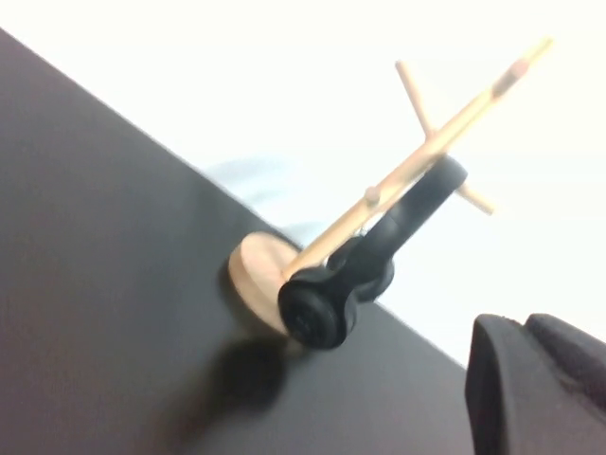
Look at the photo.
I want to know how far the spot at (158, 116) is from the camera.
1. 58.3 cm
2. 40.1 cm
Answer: 1
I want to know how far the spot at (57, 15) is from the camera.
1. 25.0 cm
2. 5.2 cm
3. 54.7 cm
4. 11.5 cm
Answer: 3
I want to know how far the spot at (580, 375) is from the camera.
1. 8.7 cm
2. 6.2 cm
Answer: 1
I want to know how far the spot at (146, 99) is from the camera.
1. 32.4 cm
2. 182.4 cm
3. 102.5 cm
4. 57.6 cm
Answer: 4
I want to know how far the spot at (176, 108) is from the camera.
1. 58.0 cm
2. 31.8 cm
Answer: 1
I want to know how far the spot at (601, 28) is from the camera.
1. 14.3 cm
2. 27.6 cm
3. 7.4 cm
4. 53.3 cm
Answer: 4
